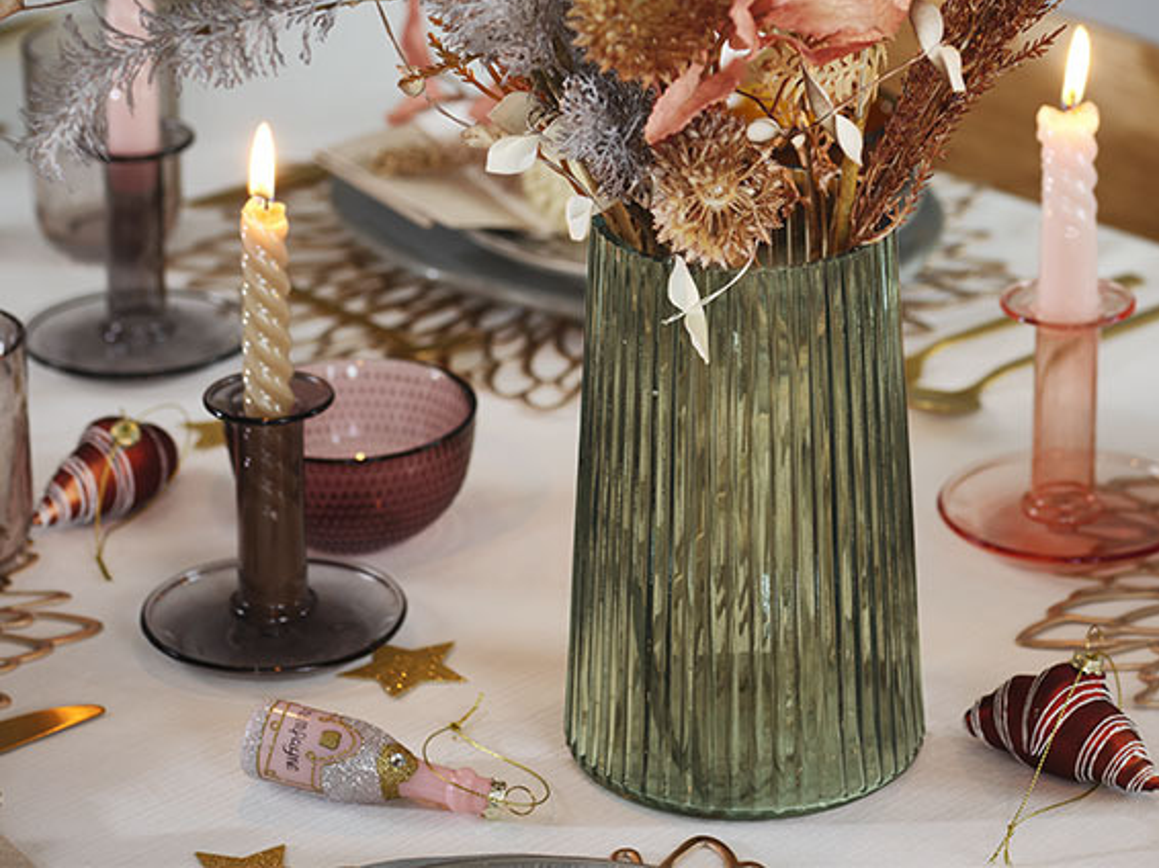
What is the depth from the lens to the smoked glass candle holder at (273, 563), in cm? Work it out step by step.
Edge pixels: (295, 374), (294, 673)
Real size across the line of sight ~ 10.9 cm
Size in pixels = sqrt((295 - 294)**2 + (673 - 374)**2) = 299 px
Focal length ~ 3830 px
Distance = focal length * real size / size in pixels = 3830 * 10.9 / 299 = 139.6 cm
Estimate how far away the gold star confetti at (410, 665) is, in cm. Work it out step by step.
Edge pixels: (341, 675), (454, 648)
Real size across the line of sight ~ 4.2 cm
Size in pixels = sqrt((454 - 341)**2 + (675 - 648)**2) = 116 px
Distance = focal length * real size / size in pixels = 3830 * 4.2 / 116 = 138.7 cm
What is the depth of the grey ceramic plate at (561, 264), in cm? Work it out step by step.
Edge pixels: (338, 219), (945, 226)
Real size across the line of sight ~ 27.1 cm
Size in pixels = sqrt((945 - 338)**2 + (226 - 219)**2) = 607 px
Distance = focal length * real size / size in pixels = 3830 * 27.1 / 607 = 171.0 cm
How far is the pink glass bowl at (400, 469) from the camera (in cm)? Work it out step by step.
Edge pixels: (378, 358), (378, 552)
Real size across the line of sight ~ 7.4 cm
Size in pixels = 552 - 358 = 194 px
Distance = focal length * real size / size in pixels = 3830 * 7.4 / 194 = 146.1 cm
